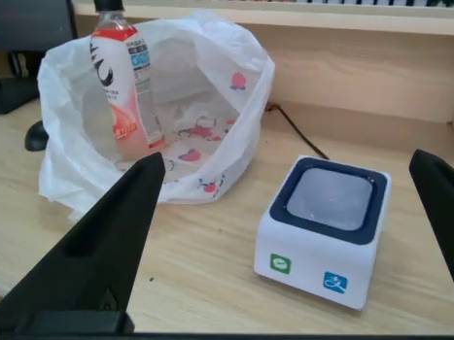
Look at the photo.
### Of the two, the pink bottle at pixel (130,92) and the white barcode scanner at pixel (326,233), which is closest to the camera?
white barcode scanner

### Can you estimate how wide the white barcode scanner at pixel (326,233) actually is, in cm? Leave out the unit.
9.6

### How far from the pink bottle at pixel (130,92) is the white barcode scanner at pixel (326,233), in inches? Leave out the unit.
12.1

